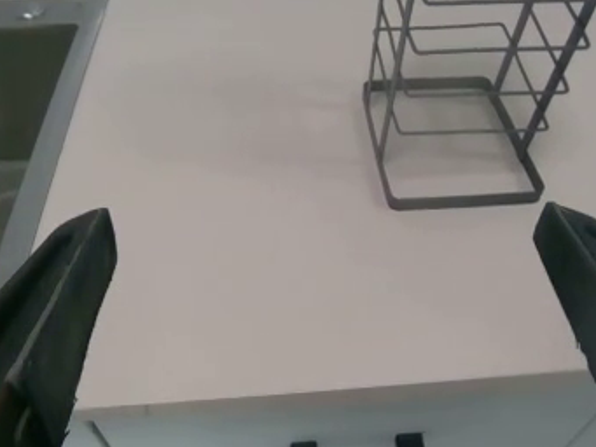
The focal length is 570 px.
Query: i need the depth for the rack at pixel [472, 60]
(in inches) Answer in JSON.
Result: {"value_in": 22.9}
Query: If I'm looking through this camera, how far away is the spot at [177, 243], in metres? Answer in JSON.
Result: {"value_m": 0.408}
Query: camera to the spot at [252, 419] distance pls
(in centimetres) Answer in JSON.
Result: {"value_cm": 36.9}
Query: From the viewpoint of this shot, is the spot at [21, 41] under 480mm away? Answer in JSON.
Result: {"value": false}
